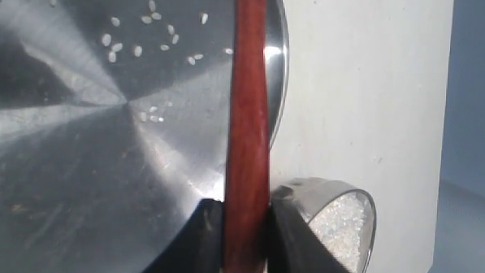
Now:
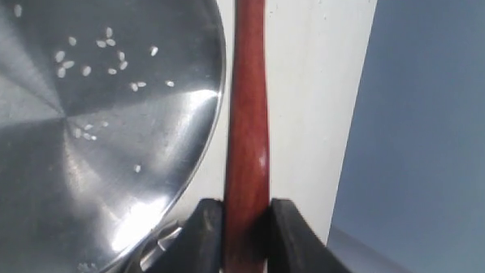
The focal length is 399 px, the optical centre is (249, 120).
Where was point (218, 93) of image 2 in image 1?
[283, 50]
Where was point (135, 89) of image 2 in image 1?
[192, 63]
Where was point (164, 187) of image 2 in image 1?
hidden
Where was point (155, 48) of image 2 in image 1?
[205, 15]
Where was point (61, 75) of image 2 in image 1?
[112, 59]
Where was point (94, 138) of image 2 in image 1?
[161, 119]
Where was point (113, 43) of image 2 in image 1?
[159, 17]
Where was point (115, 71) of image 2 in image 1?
[168, 47]
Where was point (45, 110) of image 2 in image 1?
[105, 97]
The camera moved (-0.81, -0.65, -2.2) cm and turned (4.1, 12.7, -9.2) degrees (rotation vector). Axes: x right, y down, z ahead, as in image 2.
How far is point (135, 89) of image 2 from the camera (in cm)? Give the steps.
Match in image 1: (192, 63)
Lens distortion: small
Corrected for the turn = (192, 63) rotated by (-4.1, -12.7, 9.2) degrees = (107, 73)
Shift in x = 107 − 135 = -28 px
Pixels from centre = 107 − 249 = -142 px
Depth = (focal length × move right − pixels from centre × move ahead) ÷ shift = (399 × (-0.81) − (-142) × (-2.2)) ÷ (-28) = (-323.19 − 312.4) ÷ (-28) = -635.59 ÷ (-28) = 22.7 cm
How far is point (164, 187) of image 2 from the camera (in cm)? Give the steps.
Match in image 1: hidden, so can't triangulate
Estimated depth ≈ 26.6 cm
